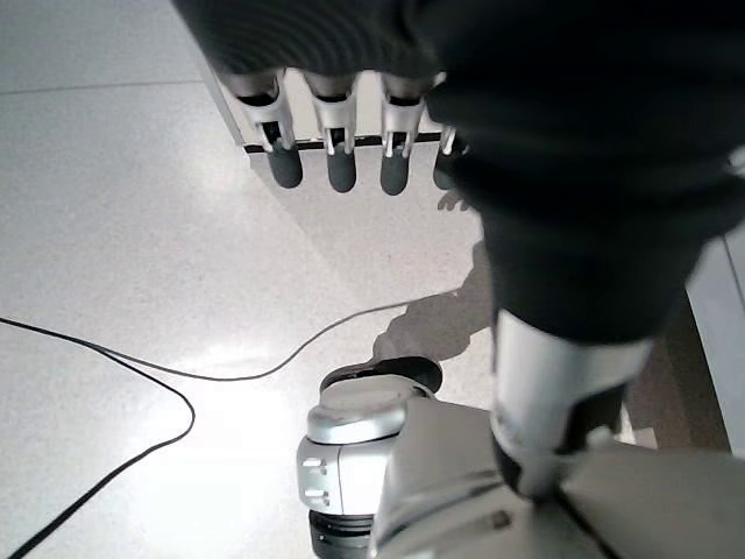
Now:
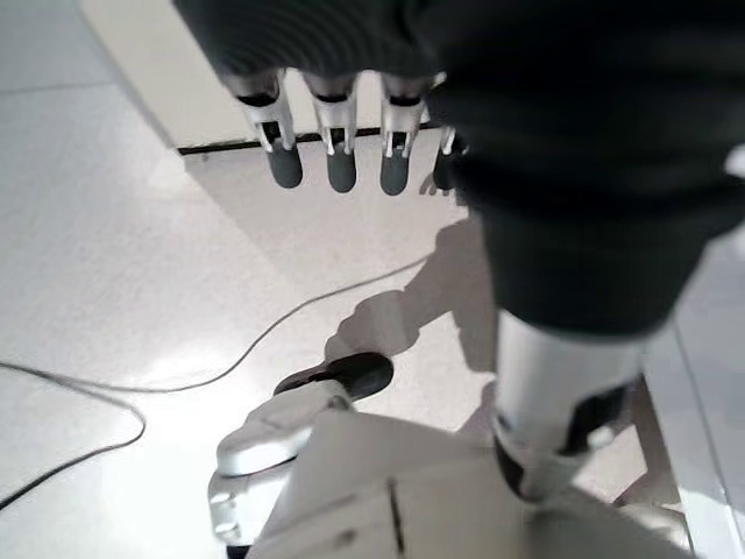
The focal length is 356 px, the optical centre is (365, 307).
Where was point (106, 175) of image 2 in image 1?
[178, 167]
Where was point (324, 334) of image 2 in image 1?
[373, 334]
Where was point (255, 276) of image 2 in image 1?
[310, 272]
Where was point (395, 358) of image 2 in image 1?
[443, 364]
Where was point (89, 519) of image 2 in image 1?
[137, 496]
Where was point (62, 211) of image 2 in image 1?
[135, 199]
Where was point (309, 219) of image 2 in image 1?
[365, 219]
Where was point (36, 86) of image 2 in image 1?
[119, 81]
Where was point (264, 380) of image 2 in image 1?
[314, 373]
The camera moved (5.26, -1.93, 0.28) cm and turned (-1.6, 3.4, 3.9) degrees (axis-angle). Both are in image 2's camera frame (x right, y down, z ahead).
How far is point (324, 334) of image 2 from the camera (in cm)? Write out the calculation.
In image 1: (373, 334)
Lens distortion: small
Without the rotation = (373, 334) rotated by (1.6, -3.4, -3.9) degrees = (353, 324)
Parallax in x = 353 − 324 = 29 px
Pixels from centre = 353 − 365 = -12 px
Depth = (focal length × move right − pixels from centre × move ahead) / parallax = (356 × 5.26 − (-12) × 0.28) / 29 = (1872.56 − (-3.36)) / 29 = 1875.92 / 29 = 64.7 cm
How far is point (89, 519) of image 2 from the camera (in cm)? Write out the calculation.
In image 1: (137, 496)
Lens distortion: small
Without the rotation = (137, 496) rotated by (1.6, -3.4, -3.9) degrees = (123, 507)
Parallax in x = 123 − 89 = 34 px
Pixels from centre = 123 − 365 = -242 px
Depth = (focal length × move right − pixels from centre × move ahead) / parallax = (356 × 5.26 − (-242) × 0.28) / 34 = (1872.56 − (-67.76)) / 34 = 1940.32 / 34 = 57.1 cm
